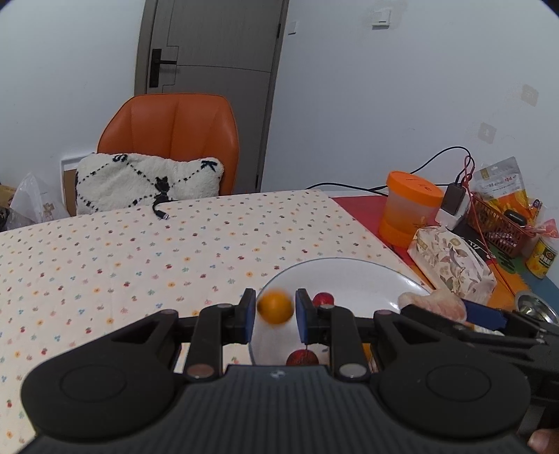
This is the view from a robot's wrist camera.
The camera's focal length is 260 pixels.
The camera is separated from the blurred small orange near (275, 309) by 145 mm.
The actual distance between the blurred small orange near (275, 309) and the white plate near (352, 276) is close to 153 mm.
How much farther the spot at pixel (294, 215) is than the white plate near (352, 276) from the camera: 155 mm.
The photo places the spot at pixel (263, 187) at a depth of 1838 mm.
